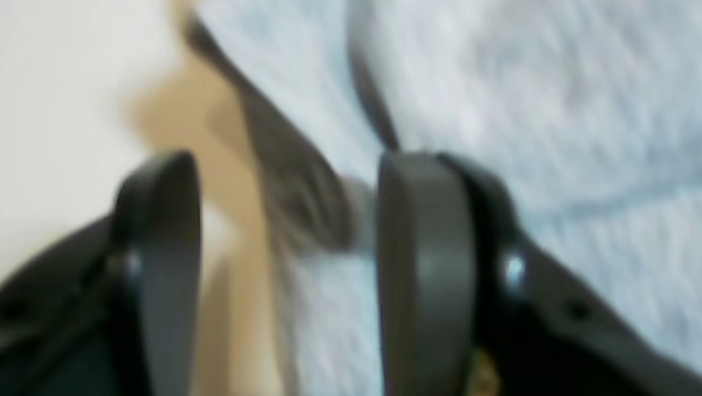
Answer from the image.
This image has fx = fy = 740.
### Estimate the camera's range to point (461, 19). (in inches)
Roughly 5.2 inches

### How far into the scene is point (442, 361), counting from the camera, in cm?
Roughly 8.8 centimetres

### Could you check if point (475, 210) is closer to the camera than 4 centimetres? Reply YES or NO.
NO

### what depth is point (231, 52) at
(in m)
Roughly 0.127 metres

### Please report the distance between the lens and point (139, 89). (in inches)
Roughly 7.4 inches

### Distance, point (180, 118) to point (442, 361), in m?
Roughly 0.117 metres

